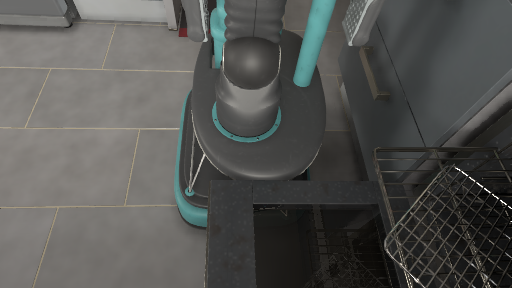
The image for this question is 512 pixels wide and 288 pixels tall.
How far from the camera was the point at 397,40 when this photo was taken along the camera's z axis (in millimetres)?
784

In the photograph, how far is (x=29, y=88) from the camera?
1.222m

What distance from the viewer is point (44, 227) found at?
3.090 feet

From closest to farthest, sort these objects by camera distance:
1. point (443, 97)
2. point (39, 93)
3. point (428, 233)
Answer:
point (443, 97), point (428, 233), point (39, 93)

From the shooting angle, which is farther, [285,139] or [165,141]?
[165,141]

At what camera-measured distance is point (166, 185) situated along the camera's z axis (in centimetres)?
104.5

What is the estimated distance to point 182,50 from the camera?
140.3 centimetres

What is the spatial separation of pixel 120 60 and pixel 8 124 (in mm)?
480

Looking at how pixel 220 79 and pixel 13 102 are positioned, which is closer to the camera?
pixel 220 79

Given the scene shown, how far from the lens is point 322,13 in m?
0.662

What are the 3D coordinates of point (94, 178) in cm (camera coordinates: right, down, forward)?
(-54.4, 11.6, 103.9)

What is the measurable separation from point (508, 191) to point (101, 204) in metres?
1.103

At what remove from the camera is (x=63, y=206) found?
98.2cm

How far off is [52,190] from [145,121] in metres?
0.380

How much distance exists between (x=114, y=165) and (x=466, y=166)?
1.016 meters

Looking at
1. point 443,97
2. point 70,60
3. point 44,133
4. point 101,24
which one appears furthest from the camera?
point 101,24

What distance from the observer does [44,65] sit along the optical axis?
1.293 meters

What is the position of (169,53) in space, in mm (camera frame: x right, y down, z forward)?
(-389, -406, 1386)

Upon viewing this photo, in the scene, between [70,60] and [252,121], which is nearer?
[252,121]

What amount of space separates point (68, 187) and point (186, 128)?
0.442m

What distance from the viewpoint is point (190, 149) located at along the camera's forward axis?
91.9cm

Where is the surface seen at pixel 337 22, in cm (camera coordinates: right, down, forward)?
(42.3, -63.0, 160.1)

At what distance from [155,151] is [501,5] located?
100.6 cm
